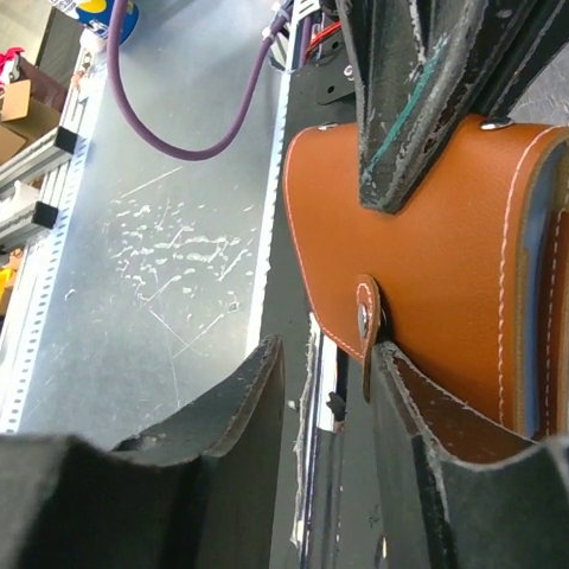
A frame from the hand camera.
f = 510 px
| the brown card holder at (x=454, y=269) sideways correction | Right 3 cm. |
